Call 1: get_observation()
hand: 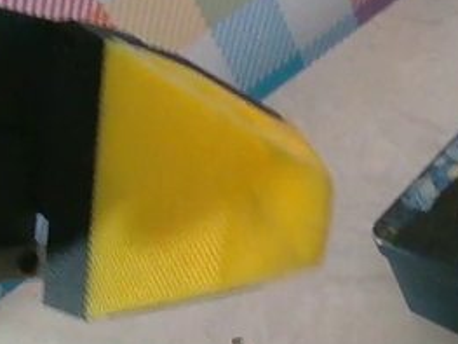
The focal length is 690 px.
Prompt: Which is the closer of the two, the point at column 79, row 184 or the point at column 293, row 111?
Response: The point at column 79, row 184

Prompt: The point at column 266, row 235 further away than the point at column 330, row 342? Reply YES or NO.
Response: NO

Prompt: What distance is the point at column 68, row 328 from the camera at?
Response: About 603 mm

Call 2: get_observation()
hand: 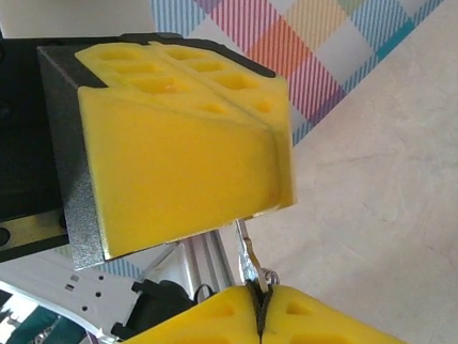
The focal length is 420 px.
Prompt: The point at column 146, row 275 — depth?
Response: About 823 mm

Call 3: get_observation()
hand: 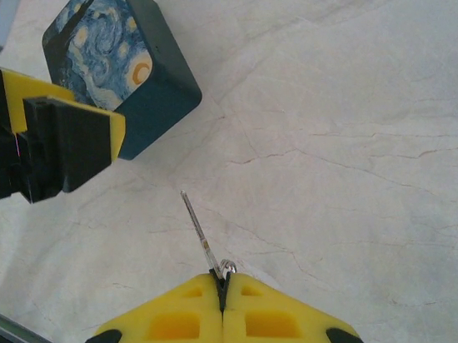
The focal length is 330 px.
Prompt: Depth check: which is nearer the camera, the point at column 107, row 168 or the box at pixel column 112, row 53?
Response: The box at pixel column 112, row 53

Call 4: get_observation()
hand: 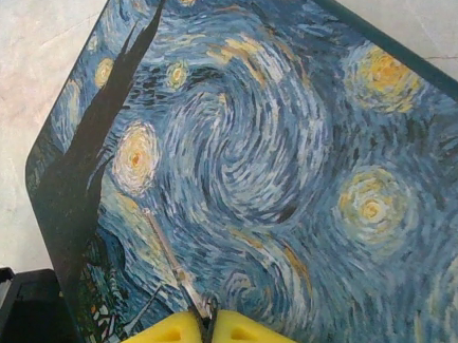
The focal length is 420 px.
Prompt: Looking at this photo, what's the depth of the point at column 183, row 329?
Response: About 81 mm

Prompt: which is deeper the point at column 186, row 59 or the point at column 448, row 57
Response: The point at column 448, row 57

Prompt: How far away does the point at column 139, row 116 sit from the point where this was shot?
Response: About 137 mm

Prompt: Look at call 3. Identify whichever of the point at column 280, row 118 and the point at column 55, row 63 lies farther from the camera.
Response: The point at column 55, row 63

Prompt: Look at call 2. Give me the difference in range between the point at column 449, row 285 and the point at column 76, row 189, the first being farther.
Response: About 280 mm

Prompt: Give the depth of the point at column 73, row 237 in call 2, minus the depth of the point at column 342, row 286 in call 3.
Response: -137 mm

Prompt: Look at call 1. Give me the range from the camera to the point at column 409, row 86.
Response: About 651 mm

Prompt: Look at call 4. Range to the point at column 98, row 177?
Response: About 145 mm

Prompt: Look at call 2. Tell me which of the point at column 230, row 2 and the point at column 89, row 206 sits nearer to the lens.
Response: The point at column 89, row 206

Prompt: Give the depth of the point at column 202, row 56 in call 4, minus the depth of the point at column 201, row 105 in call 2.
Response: 43 mm

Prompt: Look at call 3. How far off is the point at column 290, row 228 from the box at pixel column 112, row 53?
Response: About 229 mm

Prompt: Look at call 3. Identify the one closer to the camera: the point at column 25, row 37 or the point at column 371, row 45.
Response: The point at column 371, row 45

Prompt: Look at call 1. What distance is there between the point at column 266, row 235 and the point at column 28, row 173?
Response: About 66 mm

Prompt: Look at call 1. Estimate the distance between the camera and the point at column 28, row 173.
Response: About 156 mm

